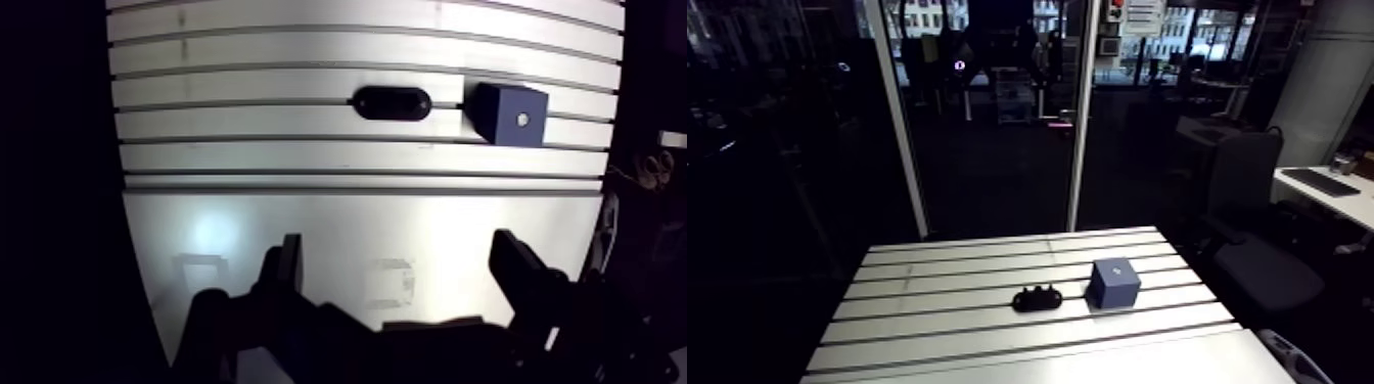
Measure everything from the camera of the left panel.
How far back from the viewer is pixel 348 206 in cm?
56.1

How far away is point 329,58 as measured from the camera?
49.4cm

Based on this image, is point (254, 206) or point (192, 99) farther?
point (254, 206)

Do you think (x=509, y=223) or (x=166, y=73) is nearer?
(x=166, y=73)

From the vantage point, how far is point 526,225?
0.578 m

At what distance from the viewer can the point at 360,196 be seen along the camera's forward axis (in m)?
0.556

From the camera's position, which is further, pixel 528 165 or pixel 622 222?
pixel 622 222

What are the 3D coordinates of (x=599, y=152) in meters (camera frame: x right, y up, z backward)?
(0.455, 0.075, -0.542)

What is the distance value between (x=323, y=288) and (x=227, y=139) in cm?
27.7

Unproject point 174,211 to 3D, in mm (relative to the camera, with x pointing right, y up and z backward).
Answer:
(-232, -22, -564)

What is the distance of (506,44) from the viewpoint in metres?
0.485

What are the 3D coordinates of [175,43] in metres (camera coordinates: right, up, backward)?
(-0.209, 0.210, -0.482)

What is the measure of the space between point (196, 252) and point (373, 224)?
0.277m

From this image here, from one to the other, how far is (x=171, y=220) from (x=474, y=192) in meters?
0.465

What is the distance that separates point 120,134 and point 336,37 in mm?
346

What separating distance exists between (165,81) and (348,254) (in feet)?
1.222

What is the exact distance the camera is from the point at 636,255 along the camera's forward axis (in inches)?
69.44

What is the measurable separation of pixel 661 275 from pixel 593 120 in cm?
226.6

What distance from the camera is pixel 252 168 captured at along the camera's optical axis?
0.556m

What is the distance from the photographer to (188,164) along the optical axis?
55.0 cm

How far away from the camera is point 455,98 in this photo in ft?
1.685
